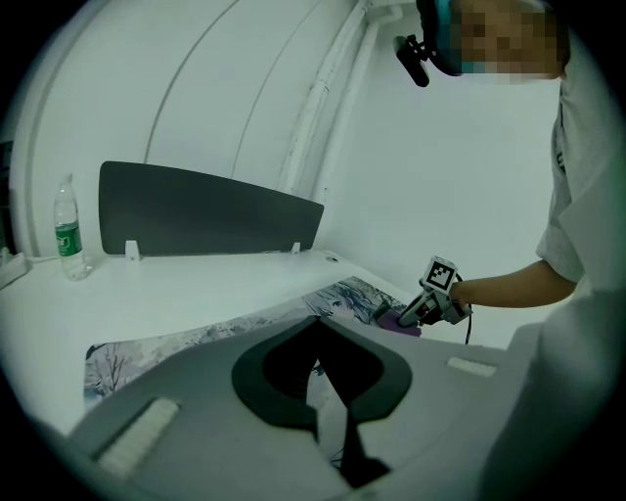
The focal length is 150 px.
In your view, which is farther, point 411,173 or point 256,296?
point 411,173

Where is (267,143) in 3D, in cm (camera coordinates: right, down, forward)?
(-19.4, -42.0, 51.4)

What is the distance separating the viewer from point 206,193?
343mm

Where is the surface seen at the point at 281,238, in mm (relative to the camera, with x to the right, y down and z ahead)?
(-141, -34, 603)

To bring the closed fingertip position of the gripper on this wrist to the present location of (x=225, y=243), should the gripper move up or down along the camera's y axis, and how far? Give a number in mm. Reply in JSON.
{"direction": "up", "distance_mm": 64}

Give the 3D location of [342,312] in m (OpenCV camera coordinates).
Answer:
(0.075, 0.180, 0.376)

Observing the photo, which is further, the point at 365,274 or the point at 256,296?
the point at 365,274

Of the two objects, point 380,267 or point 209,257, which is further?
point 380,267

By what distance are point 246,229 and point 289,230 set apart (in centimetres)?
18.2

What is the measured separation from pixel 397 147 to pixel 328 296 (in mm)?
827

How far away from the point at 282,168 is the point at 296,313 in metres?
0.58

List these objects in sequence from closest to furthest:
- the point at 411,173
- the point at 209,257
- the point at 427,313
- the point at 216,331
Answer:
the point at 216,331 → the point at 427,313 → the point at 209,257 → the point at 411,173

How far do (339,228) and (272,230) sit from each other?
468mm

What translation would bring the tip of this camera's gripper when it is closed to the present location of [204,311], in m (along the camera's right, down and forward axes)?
(-0.225, 0.075, 0.127)

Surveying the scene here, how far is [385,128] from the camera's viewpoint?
664mm

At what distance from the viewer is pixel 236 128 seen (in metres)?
0.41

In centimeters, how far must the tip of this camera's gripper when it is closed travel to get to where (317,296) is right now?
32.4

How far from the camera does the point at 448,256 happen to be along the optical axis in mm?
568

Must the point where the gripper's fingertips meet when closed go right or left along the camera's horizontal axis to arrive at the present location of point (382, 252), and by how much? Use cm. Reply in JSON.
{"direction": "right", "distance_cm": 35.4}

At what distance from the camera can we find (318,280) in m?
0.51

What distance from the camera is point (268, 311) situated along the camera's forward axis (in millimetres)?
303

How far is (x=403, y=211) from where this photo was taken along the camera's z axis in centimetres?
67.5

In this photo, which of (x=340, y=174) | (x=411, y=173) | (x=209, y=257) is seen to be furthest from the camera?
(x=340, y=174)

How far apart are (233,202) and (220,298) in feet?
0.93

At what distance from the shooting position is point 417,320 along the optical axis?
0.30m

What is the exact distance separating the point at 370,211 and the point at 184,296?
0.84m

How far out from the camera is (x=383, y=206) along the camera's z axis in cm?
72.9
